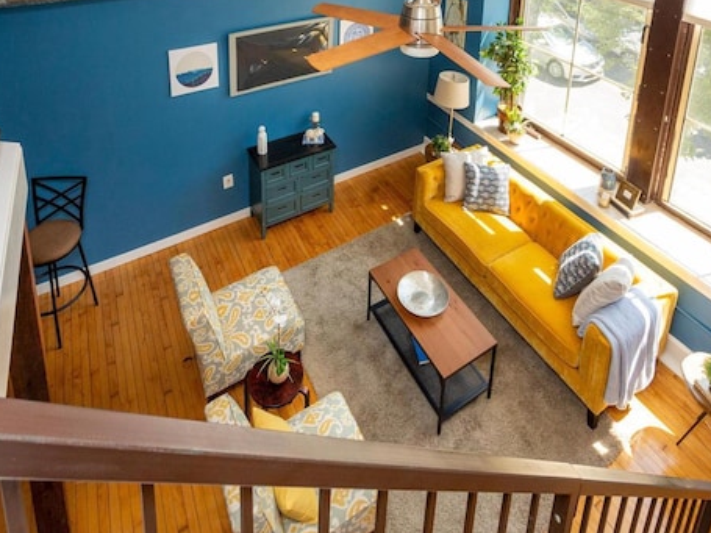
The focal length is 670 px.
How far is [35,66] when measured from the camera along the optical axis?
493 centimetres

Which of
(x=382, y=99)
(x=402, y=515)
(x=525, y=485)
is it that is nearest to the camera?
(x=525, y=485)

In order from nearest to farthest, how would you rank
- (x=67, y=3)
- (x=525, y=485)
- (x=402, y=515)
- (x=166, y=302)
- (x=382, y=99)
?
(x=525, y=485), (x=402, y=515), (x=67, y=3), (x=166, y=302), (x=382, y=99)

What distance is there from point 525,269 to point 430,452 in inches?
175

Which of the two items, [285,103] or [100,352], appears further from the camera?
[285,103]

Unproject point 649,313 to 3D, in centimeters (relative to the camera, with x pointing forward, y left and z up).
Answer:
(439, -198, -32)

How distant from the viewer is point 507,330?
5.42 meters

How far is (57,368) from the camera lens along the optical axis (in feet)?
16.7

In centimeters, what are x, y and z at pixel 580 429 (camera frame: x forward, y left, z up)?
(457, -157, -113)

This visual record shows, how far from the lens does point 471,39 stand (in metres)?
6.40

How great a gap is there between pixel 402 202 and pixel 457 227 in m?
1.29

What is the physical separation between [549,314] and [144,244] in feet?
11.8

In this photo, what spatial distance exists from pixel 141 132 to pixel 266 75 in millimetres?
1198

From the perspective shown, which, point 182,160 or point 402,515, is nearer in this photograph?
point 402,515

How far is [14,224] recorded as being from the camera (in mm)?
2644

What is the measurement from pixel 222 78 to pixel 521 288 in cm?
307

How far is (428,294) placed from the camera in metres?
5.07

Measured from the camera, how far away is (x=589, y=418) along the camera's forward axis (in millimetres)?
4562

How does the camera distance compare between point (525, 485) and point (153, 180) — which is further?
point (153, 180)

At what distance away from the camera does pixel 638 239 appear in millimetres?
5028

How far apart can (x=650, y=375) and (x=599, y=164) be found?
6.82 feet

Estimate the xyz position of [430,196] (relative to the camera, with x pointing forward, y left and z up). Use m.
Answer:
(6.06, -0.69, 0.64)

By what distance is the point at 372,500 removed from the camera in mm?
3700
